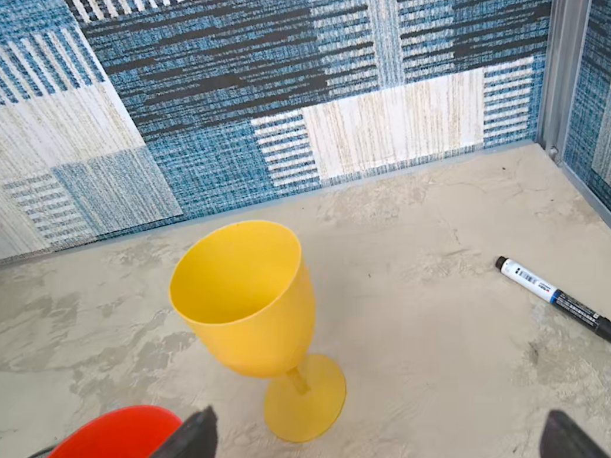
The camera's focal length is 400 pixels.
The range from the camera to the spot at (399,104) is 0.535 metres.
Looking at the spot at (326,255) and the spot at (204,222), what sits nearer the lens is the spot at (326,255).
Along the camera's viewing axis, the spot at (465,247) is 0.430 metres out.
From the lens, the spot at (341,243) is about 0.491 metres away.
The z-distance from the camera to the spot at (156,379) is 0.433 metres.
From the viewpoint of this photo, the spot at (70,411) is 0.437 metres away.
